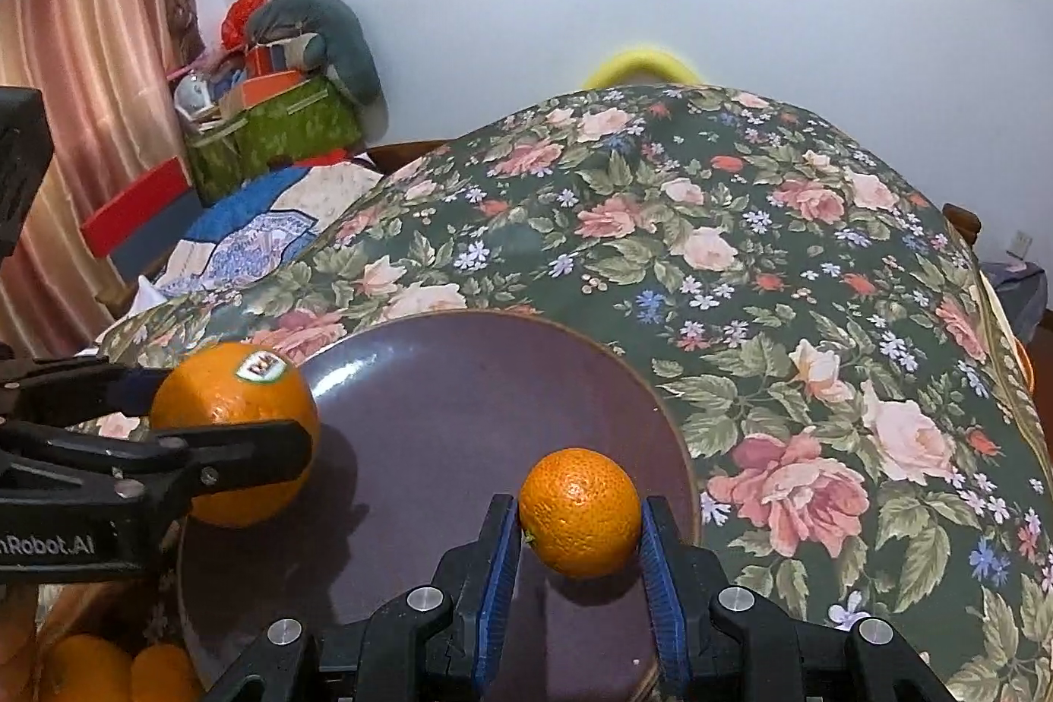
The floral cloth at <814, 320>, as compared with the small orange at <580, 513>, is found further to the right in the image.
Looking at the image, the floral cloth at <814, 320> is positioned relative to the small orange at <580, 513> in this vertical direction: up.
